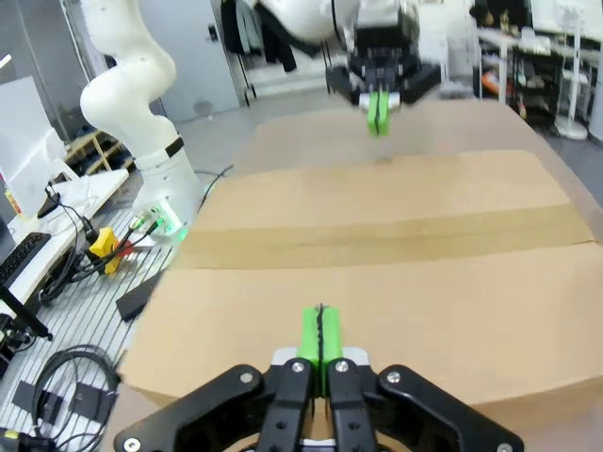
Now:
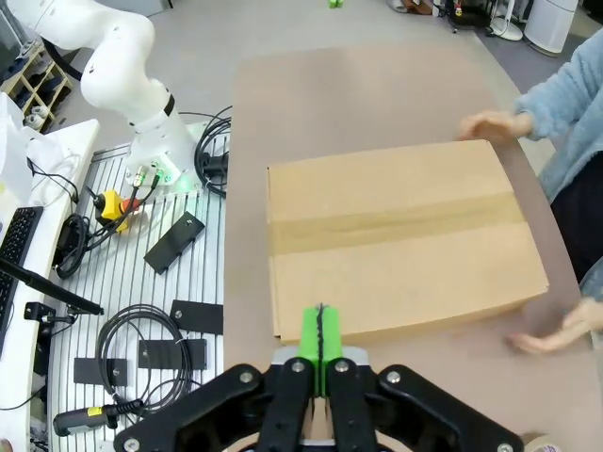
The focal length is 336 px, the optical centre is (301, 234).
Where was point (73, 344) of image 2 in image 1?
[26, 367]
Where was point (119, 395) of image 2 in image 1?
[42, 430]
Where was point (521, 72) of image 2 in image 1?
[587, 170]
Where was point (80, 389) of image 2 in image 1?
[13, 411]
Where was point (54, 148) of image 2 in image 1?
[81, 188]
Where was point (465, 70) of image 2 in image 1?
[512, 119]
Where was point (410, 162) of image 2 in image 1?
[409, 171]
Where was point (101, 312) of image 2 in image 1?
[48, 337]
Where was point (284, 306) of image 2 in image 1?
[148, 333]
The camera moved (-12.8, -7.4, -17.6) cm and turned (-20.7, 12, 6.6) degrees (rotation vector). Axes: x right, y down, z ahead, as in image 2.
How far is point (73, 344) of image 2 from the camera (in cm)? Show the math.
Same point in image 1: (26, 367)
Lens distortion: too large to triangulate
Depth by eye ≈ 63.1 cm
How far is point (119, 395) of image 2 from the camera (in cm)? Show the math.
Same point in image 1: (42, 430)
Lens distortion: too large to triangulate
Depth by eye ≈ 56.7 cm
